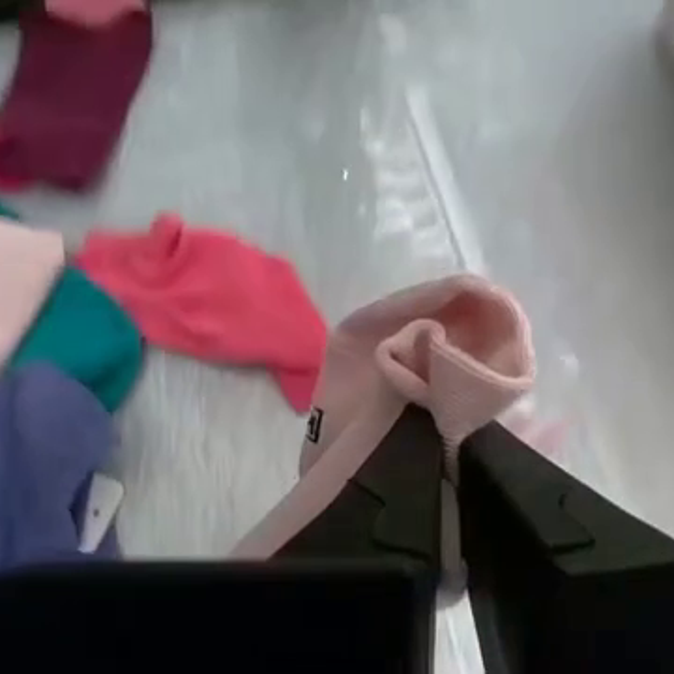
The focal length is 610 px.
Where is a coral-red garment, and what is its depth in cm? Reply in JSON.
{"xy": [212, 296], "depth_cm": 32.1}
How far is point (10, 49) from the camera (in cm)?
38.3
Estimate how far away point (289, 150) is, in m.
0.362
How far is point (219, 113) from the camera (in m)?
0.370
